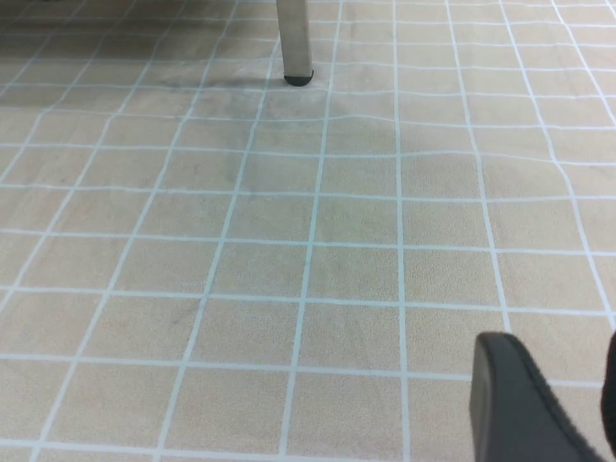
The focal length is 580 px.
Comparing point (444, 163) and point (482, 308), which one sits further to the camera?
point (444, 163)

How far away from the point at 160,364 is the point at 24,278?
10.8 centimetres

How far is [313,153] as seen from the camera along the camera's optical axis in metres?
0.400

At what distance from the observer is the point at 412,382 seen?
26.0 cm

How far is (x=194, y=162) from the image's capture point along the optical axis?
40.1 centimetres

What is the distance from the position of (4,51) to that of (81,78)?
0.375 ft

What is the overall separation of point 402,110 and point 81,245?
242 mm

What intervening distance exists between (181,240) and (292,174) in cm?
8.6

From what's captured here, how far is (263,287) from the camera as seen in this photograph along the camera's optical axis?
1.018 ft

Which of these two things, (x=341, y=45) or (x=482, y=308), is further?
(x=341, y=45)

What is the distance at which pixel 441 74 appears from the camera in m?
0.473

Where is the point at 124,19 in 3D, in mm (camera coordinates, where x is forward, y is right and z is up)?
(594, -183, 211)

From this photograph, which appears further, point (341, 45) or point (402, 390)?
point (341, 45)

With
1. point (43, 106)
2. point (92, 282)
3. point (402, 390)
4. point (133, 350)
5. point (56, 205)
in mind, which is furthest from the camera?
point (43, 106)

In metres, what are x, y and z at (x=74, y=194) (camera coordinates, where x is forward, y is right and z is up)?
(0.384, -0.150, 0.023)

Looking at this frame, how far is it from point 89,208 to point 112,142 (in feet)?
0.241

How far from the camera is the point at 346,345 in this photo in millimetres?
277

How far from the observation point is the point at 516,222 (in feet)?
1.101

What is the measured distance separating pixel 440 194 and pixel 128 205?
19.5cm

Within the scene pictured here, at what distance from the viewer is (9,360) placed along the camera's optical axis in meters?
0.288

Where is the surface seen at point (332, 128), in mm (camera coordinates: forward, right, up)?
(422, 18, 75)

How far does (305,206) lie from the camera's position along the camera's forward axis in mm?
358

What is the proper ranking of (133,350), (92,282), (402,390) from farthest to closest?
(92,282), (133,350), (402,390)
